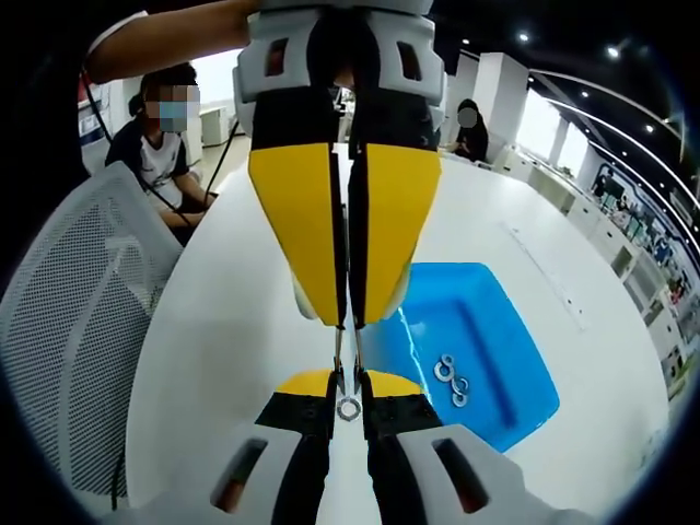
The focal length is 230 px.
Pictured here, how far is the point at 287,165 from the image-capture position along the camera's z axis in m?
0.050

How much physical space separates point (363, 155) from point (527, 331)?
19.6cm

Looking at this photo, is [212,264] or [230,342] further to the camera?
[212,264]

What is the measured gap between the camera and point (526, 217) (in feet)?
1.612

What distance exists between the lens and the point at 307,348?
183 millimetres

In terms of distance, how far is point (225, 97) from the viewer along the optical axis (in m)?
2.822

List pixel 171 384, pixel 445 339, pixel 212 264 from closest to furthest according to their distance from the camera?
pixel 171 384
pixel 445 339
pixel 212 264

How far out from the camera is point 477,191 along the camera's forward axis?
0.542m

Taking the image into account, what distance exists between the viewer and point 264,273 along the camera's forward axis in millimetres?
238

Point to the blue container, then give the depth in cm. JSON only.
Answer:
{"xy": [514, 361], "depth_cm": 15.8}

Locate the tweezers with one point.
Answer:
(359, 347)

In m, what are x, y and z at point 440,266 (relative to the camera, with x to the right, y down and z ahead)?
(0.080, -0.001, 0.202)

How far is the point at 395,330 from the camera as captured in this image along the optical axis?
7.97 inches

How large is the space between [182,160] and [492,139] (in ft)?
8.192

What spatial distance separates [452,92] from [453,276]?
4.471 m

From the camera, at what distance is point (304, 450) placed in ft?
0.162

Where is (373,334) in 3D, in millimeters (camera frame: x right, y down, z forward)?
(19, 60, 202)

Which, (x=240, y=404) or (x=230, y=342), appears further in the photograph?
(x=230, y=342)

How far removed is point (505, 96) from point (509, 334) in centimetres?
448.3
